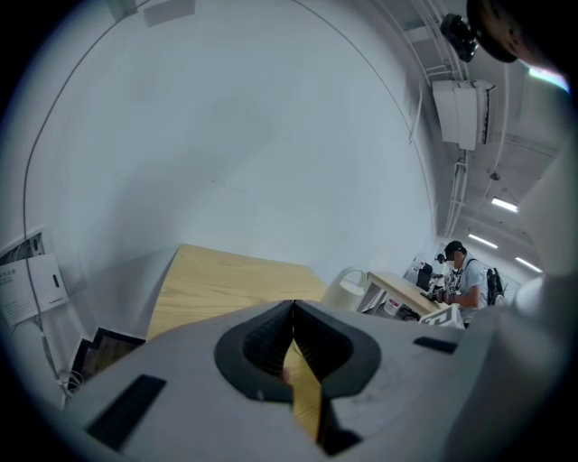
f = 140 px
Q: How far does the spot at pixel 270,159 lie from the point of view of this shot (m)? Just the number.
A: 0.462
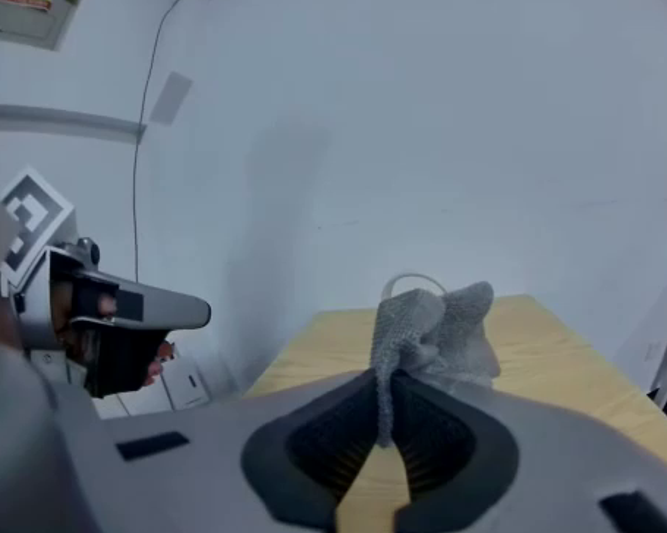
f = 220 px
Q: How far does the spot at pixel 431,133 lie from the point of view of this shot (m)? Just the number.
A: 0.442
